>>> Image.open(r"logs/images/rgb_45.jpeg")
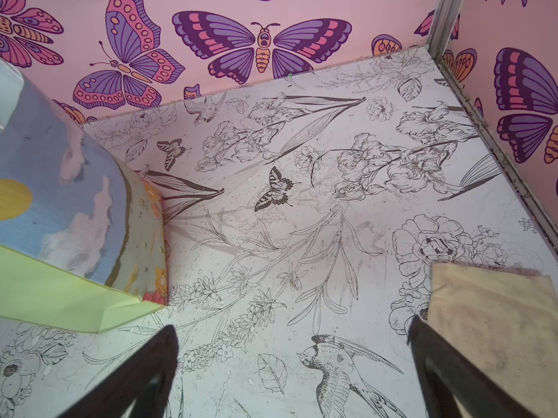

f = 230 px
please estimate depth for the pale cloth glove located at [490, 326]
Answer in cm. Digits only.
25.9
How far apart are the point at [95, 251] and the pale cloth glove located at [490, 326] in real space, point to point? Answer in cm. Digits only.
44.5
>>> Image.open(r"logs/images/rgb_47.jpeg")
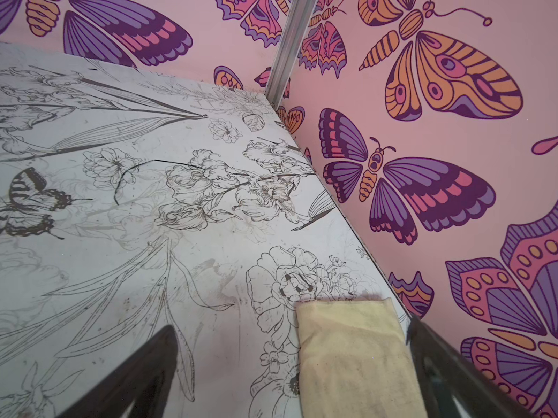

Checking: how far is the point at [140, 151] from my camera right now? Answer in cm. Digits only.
31.1
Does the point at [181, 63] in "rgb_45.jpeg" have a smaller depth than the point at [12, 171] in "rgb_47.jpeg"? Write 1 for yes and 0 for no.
0
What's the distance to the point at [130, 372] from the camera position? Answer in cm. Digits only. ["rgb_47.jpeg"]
7.4
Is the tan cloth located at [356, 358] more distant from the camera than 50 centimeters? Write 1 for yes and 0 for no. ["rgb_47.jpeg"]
0
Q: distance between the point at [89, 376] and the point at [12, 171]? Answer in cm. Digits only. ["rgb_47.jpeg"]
19.8
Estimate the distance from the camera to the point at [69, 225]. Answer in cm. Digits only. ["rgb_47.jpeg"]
22.5
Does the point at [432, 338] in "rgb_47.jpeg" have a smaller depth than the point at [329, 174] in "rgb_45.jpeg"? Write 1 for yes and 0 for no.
1
